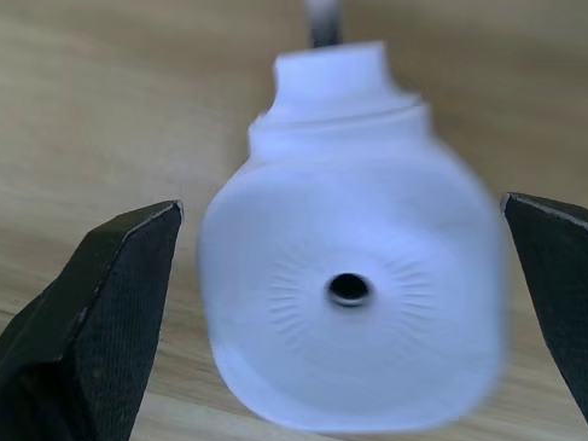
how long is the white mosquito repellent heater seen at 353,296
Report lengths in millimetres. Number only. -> 71
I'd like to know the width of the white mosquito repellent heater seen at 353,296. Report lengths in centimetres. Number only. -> 4.8
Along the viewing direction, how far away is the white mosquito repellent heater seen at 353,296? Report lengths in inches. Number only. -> 3.4
